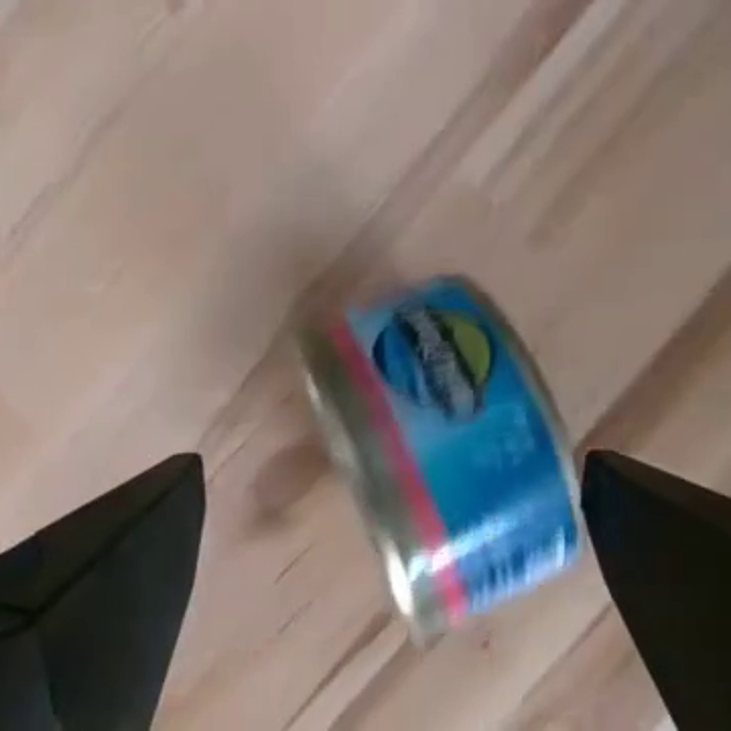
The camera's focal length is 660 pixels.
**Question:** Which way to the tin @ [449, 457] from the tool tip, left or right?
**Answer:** right

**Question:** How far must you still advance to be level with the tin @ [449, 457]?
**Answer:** 3.3 centimetres

